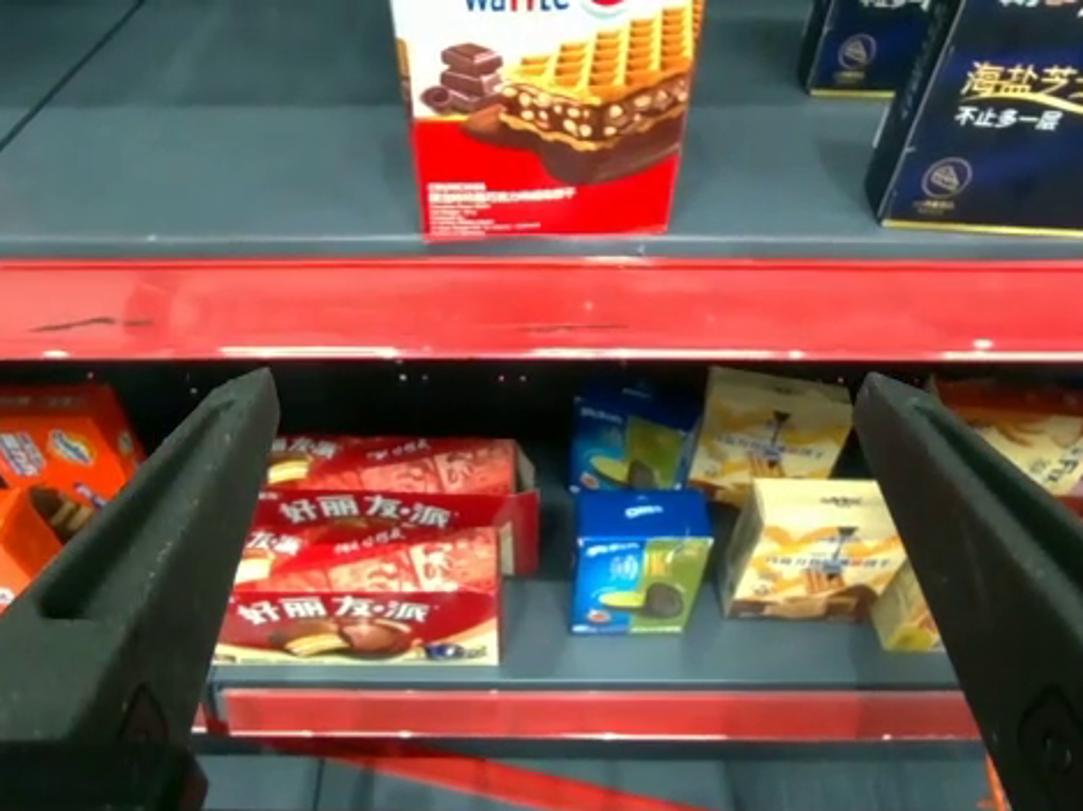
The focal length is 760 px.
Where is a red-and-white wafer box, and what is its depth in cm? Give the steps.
Location: (543, 114)
Endpoints: (412, 120), (684, 120)
Span in the image = 684 - 412 = 272 px
Real span ≈ 8.5 cm
Distance from the camera = focal length × real span / span in the image = 760 × 8.5 / 272 = 23.8 cm
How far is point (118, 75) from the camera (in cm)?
36.6
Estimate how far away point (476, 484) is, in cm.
53.0
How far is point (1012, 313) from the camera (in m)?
0.270
